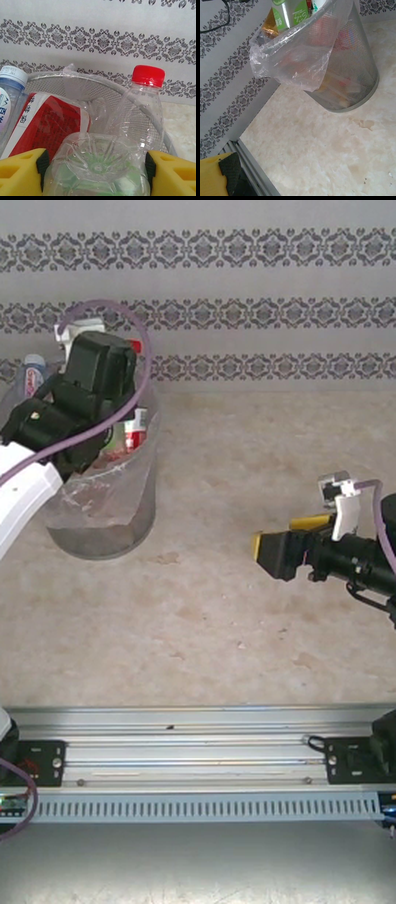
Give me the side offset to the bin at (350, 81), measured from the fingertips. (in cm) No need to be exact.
right by 8 cm
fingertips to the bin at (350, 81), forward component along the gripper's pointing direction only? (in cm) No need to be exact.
30 cm
